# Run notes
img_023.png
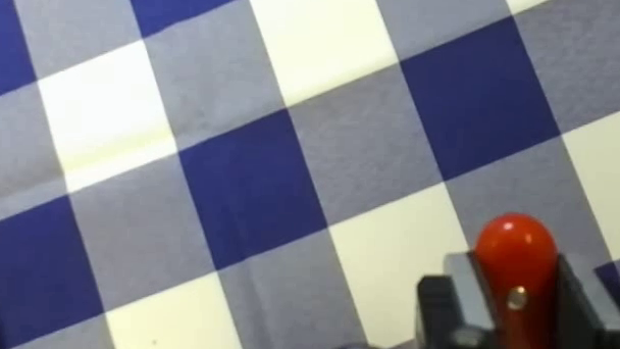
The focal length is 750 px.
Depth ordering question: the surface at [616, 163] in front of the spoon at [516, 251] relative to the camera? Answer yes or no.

no

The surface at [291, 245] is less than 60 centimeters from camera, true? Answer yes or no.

yes

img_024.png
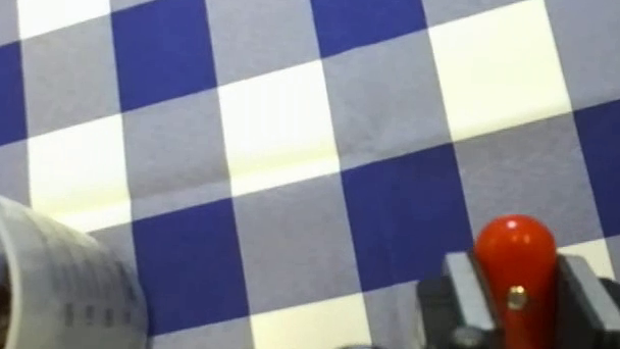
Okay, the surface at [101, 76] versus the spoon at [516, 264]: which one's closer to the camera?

spoon at [516, 264]

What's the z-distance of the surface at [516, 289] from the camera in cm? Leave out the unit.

16.7

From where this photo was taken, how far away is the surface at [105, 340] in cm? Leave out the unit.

23.9

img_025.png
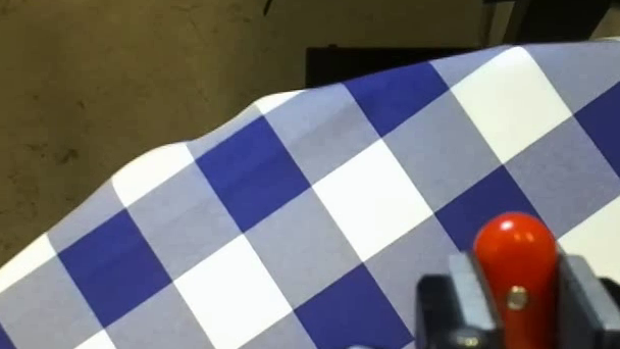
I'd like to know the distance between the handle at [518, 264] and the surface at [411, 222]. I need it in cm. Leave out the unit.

19.4

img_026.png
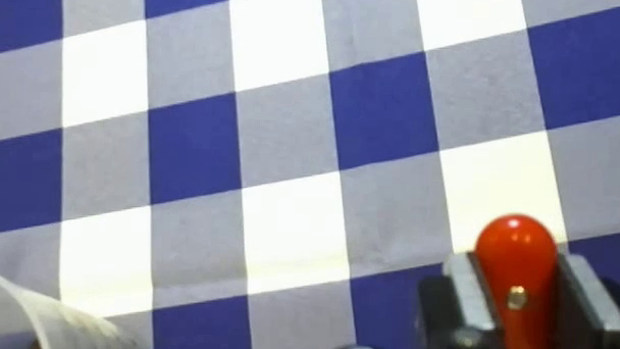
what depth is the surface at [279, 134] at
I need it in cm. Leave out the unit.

31.3

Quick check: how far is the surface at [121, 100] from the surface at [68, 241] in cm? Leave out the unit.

6.6

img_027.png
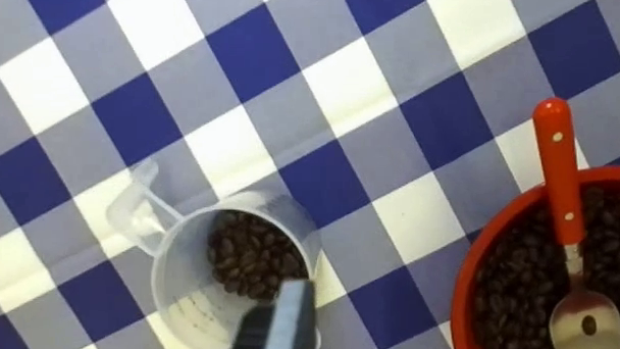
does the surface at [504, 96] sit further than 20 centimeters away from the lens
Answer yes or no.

yes

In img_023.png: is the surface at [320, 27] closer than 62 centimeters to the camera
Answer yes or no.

yes

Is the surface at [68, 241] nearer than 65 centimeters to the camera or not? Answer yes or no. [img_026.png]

yes

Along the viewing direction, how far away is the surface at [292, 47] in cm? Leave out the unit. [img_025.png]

117.7

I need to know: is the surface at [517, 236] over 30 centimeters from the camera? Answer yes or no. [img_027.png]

yes

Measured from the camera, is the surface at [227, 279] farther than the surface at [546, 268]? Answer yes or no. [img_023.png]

yes

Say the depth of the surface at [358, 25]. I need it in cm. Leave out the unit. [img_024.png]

27.9

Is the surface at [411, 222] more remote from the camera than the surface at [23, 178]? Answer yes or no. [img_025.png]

no

